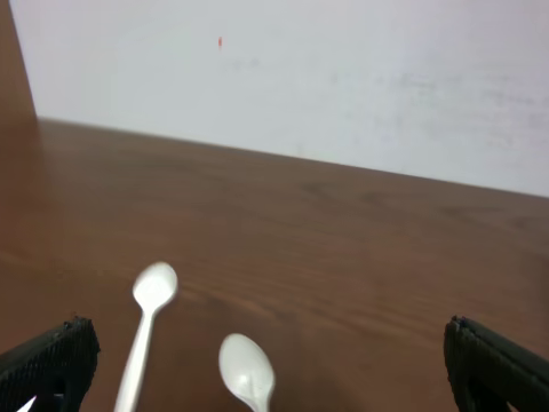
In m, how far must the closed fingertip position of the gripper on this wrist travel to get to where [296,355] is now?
0.215

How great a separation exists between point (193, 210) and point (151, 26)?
30.8cm

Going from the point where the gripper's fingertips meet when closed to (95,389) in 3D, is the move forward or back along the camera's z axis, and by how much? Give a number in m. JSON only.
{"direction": "forward", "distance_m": 0.155}

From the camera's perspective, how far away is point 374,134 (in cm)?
58.5

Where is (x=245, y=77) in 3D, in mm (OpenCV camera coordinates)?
(-45, -199, 574)

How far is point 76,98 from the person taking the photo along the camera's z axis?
0.638 metres

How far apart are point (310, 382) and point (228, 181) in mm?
322

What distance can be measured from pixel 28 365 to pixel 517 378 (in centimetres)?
9.2

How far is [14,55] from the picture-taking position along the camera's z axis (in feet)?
1.953

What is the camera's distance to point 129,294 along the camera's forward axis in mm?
328

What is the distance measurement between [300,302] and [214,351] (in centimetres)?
9.2

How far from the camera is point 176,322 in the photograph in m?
0.307

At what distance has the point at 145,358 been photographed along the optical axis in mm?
275

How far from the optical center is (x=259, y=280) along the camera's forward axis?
361 millimetres

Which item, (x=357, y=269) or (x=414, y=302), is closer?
(x=414, y=302)

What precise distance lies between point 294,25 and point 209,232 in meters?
0.322

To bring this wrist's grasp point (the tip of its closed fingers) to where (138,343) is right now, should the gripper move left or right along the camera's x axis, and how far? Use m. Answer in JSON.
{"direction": "left", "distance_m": 0.103}

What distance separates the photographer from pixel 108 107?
2.084ft

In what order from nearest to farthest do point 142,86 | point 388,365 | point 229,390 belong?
point 229,390 < point 388,365 < point 142,86

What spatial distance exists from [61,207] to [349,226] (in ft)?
1.141

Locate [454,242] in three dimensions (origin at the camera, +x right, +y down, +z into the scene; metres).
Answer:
(0.219, 0.044, 0.455)

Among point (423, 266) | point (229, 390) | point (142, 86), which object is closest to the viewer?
point (229, 390)

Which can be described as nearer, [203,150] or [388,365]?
[388,365]

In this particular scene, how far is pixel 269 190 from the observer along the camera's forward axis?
52.1 cm

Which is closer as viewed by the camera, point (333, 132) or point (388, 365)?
point (388, 365)

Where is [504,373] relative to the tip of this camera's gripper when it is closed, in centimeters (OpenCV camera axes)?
(4.8, -0.1, -2.2)

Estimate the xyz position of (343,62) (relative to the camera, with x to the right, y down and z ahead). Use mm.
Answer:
(100, -208, 539)
